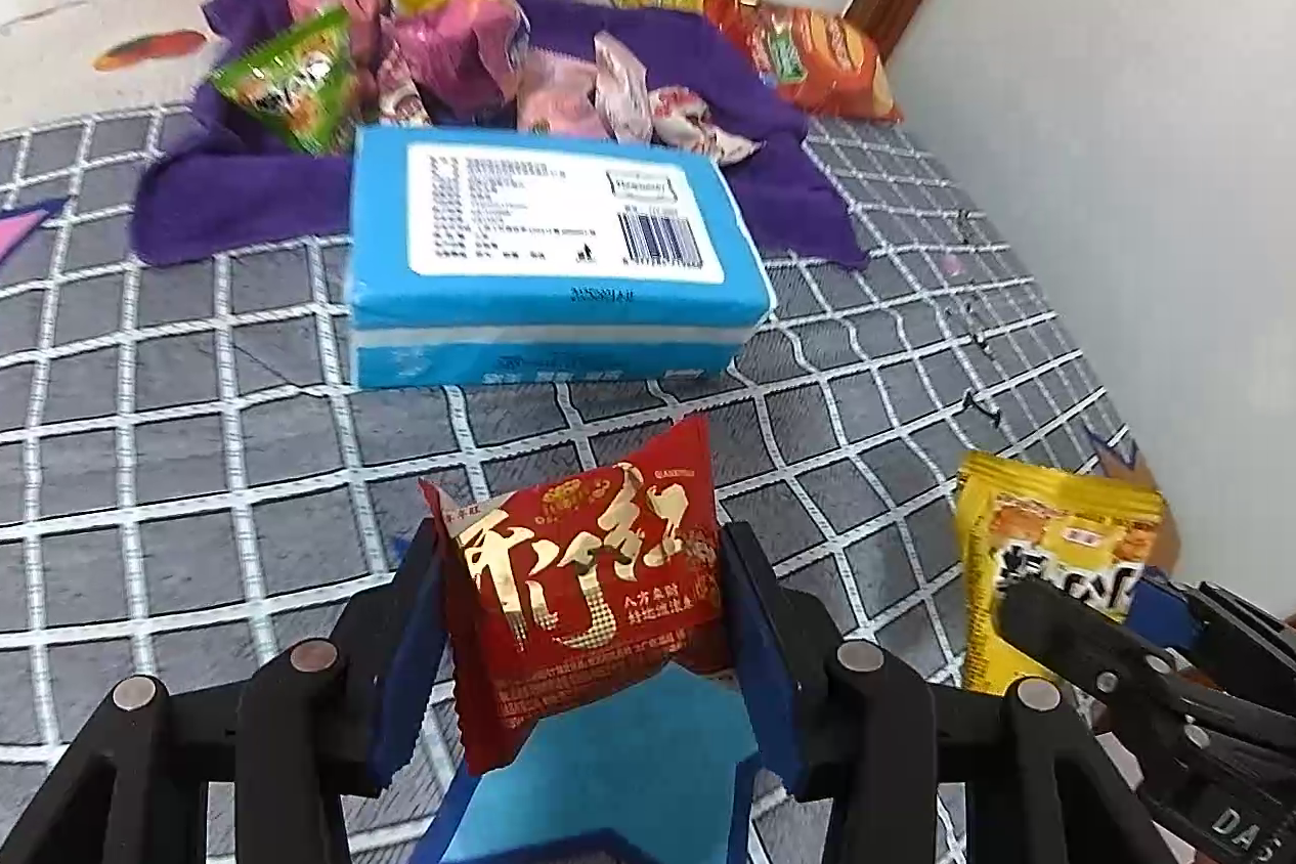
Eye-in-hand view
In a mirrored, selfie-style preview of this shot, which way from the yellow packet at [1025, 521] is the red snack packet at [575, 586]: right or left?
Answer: right
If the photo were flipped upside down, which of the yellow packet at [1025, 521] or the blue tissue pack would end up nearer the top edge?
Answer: the yellow packet
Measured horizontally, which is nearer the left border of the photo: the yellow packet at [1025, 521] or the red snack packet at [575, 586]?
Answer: the red snack packet
